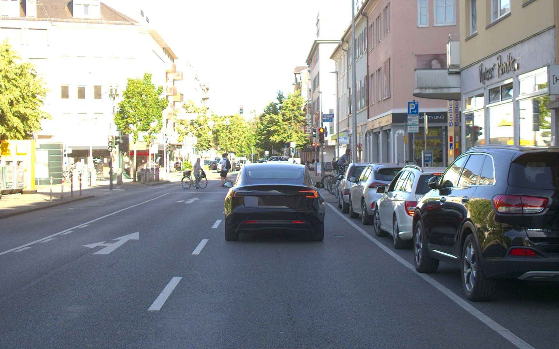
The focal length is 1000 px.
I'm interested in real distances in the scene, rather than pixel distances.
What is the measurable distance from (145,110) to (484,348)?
6357cm

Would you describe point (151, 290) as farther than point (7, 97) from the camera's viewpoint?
No

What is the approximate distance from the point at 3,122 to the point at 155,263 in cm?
2980

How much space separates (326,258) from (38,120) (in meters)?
33.0

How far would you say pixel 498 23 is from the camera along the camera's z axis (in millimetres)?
29958

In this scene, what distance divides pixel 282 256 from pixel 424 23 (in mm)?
38175

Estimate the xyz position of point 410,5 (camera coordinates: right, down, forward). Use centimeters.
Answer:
(704, -869, 5261)

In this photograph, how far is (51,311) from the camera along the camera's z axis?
1010 cm

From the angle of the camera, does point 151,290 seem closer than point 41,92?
Yes

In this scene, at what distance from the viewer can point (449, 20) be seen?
172 feet

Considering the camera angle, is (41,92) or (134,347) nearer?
(134,347)

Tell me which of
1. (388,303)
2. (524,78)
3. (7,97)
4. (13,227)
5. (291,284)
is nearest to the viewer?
(388,303)

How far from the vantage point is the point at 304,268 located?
557 inches

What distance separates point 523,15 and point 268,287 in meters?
16.9

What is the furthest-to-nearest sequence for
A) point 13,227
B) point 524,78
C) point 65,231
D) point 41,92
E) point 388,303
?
point 41,92 → point 524,78 → point 13,227 → point 65,231 → point 388,303

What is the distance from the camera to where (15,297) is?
36.3 ft

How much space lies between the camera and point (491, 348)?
8.11m

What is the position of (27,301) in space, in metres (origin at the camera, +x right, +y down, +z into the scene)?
(-2.74, 1.42, 10.92)

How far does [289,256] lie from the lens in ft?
52.7

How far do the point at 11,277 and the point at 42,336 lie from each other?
4819mm

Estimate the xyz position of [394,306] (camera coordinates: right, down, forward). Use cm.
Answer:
(123, 142, 1046)

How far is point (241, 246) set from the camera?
17.7m

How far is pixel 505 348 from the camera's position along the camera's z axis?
8097 mm
